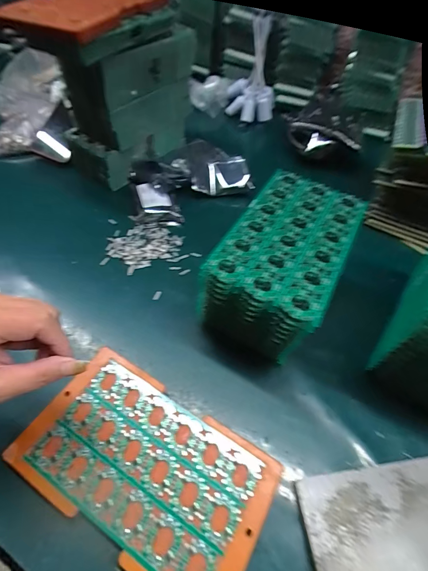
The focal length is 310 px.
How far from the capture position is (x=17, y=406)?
1.127 feet

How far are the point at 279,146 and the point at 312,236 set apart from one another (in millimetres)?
483

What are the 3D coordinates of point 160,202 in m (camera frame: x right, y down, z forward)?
(-0.094, -0.146, 0.538)

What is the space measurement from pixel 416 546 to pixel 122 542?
0.259 metres

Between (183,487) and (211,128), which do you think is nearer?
(183,487)

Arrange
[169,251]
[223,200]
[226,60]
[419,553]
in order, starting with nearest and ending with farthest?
1. [419,553]
2. [169,251]
3. [223,200]
4. [226,60]

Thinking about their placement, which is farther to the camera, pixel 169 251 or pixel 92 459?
pixel 169 251

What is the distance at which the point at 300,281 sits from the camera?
0.981 ft

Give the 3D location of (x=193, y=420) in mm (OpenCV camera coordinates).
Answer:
(-21, 143, 324)

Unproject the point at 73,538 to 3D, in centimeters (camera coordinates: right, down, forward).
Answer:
(-12.3, 22.1, 26.8)

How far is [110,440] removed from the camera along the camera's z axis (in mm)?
308

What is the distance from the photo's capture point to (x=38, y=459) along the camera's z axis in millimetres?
295

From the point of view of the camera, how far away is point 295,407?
35.8 cm

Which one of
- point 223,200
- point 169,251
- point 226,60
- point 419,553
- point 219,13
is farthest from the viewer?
point 226,60

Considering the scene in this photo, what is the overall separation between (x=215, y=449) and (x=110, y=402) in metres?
0.122

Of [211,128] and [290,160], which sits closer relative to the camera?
[290,160]

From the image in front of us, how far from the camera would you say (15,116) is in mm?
694

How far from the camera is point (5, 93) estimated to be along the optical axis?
0.775m

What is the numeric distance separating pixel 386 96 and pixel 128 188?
621 mm

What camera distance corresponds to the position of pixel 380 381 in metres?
0.375

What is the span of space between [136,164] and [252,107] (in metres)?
0.371

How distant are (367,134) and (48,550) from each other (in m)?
0.806

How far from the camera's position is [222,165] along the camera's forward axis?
60.2cm
